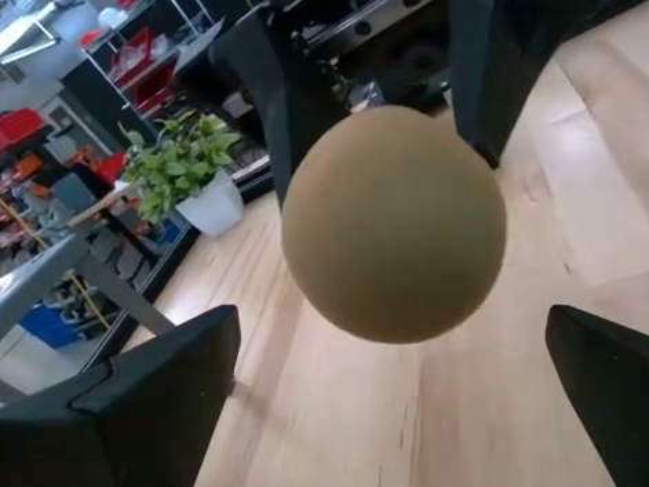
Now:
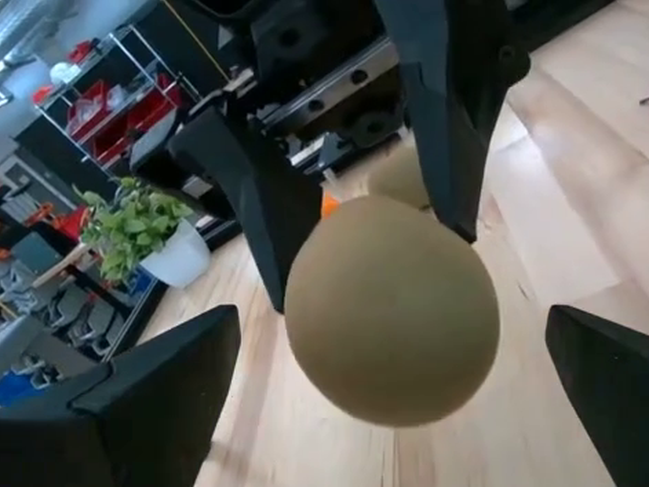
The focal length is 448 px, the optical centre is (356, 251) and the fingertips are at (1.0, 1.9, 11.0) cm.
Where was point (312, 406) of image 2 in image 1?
[338, 356]
